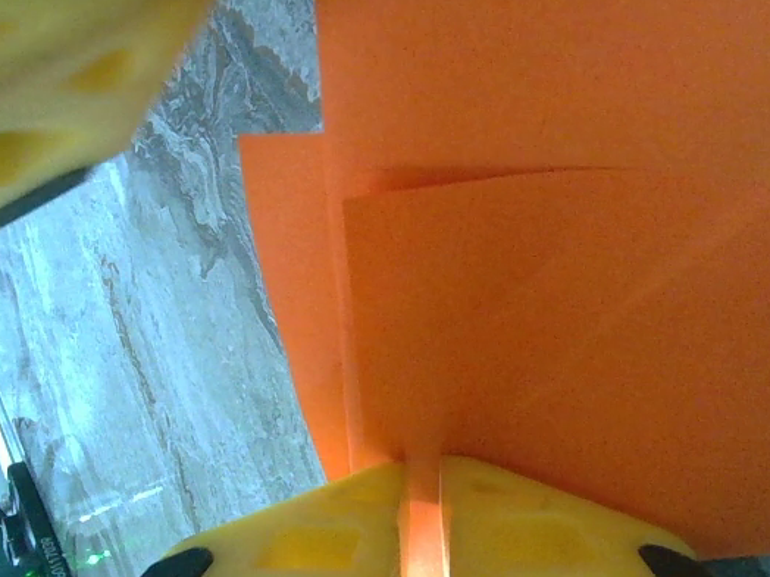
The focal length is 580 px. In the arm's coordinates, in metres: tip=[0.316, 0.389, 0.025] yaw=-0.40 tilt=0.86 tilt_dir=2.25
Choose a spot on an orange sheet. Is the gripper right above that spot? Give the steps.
Orange sheet: pixel (707, 56)
Where the gripper would land: (452, 474)
Offset right in the picture ≈ 0.041 m
Offset up in the picture ≈ 0.061 m
Picture right, in the arm's axes = (cos(yaw), sin(yaw)) = (cos(-0.40), sin(-0.40)) = (0.921, -0.389)
Picture up, in the arm's axes = (-sin(yaw), cos(yaw)) = (0.389, 0.921)
Move = offset right · picture right + offset up · picture up = 0.041 · (0.921, -0.389) + 0.061 · (0.389, 0.921) = (0.061, 0.040) m
Goal = tip + move = (0.316, 0.389) + (0.061, 0.040) = (0.377, 0.429) m
Length of the move = √(0.061² + 0.040²) = 0.073 m
Lined up (within 0.02 m)? 0.073 ≥ 0.02, so no
